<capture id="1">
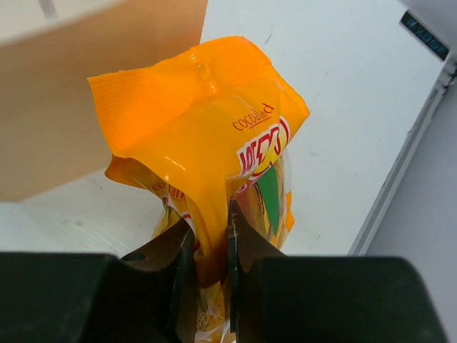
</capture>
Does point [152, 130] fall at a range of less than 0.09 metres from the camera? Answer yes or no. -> No.
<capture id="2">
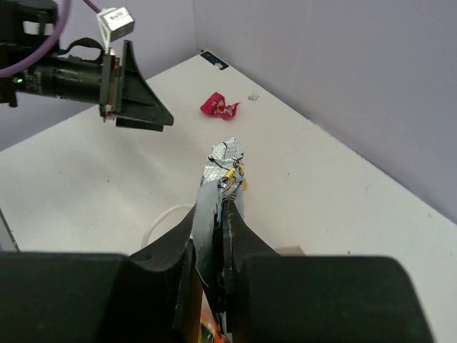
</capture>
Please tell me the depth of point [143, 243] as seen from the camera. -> 0.549 metres.
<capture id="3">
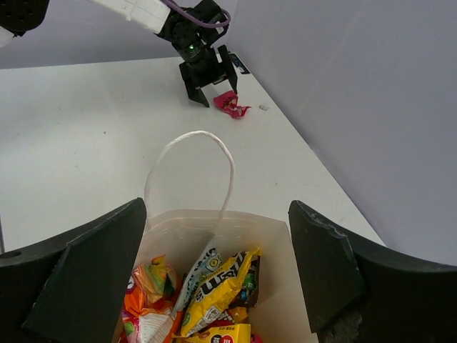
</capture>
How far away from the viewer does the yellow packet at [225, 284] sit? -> 0.306 metres.
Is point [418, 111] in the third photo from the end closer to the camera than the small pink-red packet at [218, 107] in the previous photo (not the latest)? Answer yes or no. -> Yes.
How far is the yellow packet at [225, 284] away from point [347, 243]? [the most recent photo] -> 0.243 metres.
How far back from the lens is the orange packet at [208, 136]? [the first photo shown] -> 0.116 metres.
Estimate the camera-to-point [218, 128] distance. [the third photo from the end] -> 0.121 metres.
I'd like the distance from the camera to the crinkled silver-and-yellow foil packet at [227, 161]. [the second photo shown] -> 0.140 metres.
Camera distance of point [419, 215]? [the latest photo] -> 0.575 metres.
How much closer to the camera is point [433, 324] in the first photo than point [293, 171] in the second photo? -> 0.617 metres.
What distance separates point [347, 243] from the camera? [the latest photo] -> 0.087 metres.
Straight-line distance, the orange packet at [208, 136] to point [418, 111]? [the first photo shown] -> 0.495 metres.
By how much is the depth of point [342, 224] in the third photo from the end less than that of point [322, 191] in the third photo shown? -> 0.278 metres.
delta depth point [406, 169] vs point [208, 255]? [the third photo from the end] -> 0.358 metres.
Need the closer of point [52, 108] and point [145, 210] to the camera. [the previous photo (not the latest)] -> Point [145, 210].
